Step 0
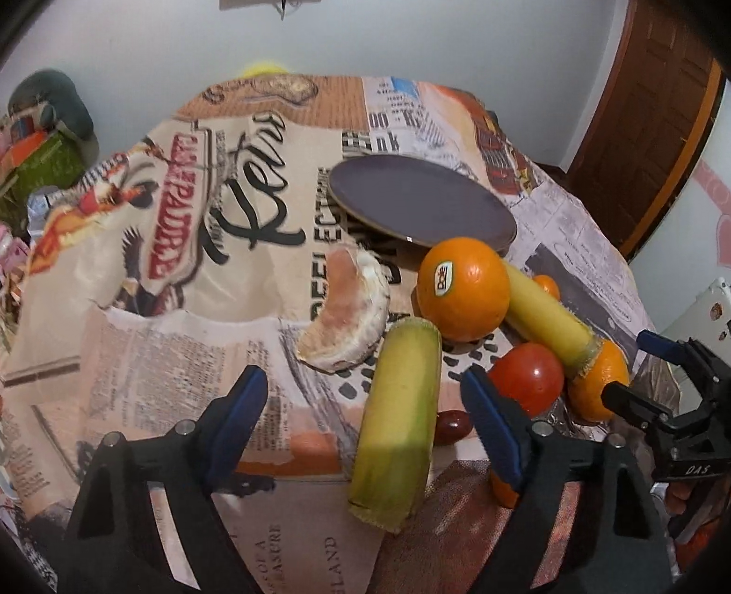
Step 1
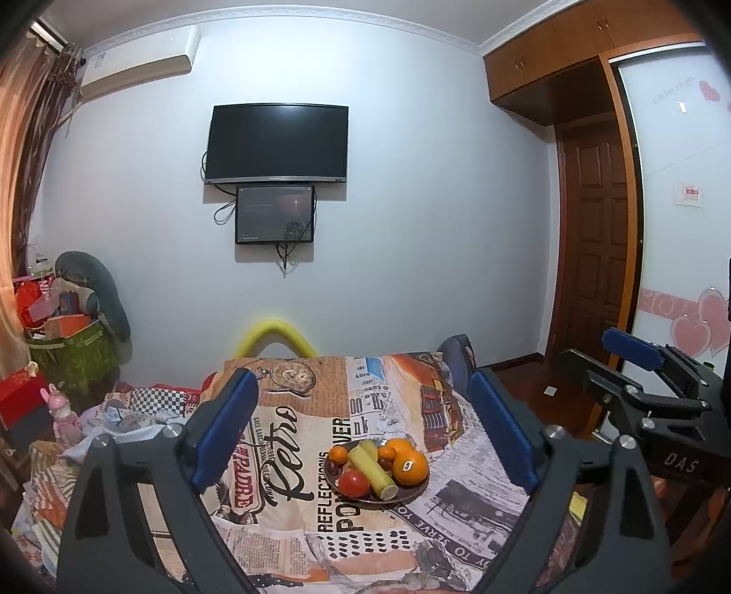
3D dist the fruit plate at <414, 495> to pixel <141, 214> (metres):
1.663
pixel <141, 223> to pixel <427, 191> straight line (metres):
1.629
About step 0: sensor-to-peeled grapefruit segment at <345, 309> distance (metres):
0.179
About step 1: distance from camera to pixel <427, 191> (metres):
1.582
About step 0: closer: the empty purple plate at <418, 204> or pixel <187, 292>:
pixel <187, 292>
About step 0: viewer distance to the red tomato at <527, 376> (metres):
0.136
